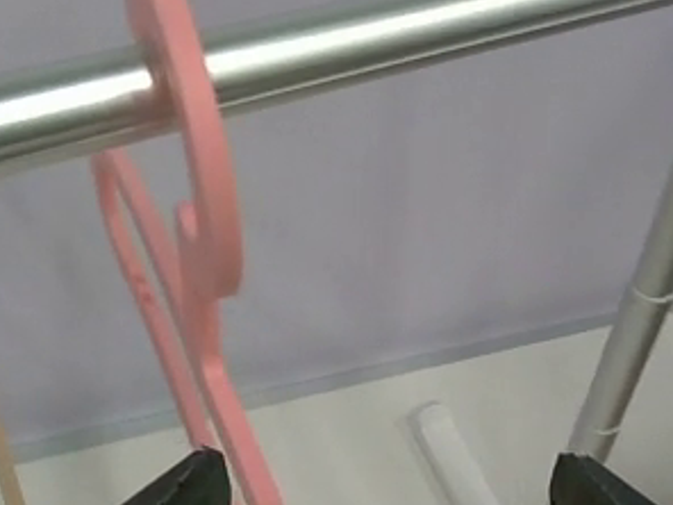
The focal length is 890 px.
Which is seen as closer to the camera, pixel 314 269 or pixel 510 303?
pixel 314 269

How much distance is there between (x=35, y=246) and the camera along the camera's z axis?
61.2cm

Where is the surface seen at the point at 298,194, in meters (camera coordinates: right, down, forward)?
(-0.026, -0.040, 0.650)

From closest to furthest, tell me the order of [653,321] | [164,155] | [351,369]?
[653,321] < [164,155] < [351,369]

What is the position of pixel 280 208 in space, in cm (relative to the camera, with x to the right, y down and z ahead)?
(-3.9, -3.0, 65.3)

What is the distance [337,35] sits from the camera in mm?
201

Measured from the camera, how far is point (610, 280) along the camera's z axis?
0.842 metres

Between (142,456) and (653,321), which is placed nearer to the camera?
(653,321)

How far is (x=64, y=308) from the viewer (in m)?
0.659

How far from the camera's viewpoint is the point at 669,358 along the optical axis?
0.826 metres

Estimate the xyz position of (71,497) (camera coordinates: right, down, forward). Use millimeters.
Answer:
(-210, 195, 703)

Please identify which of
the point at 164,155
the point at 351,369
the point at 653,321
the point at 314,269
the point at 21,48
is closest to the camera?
the point at 653,321

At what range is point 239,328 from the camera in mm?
729

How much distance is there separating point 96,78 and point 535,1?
103 mm

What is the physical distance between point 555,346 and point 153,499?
2.477 feet

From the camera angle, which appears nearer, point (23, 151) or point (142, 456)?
point (23, 151)

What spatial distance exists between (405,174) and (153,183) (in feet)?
0.601

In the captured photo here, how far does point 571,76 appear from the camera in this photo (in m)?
0.650

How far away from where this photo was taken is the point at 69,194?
0.591 meters

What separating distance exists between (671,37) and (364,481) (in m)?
0.416

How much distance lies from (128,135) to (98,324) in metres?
0.517

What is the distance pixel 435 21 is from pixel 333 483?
0.564m

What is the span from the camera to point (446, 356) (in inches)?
32.38
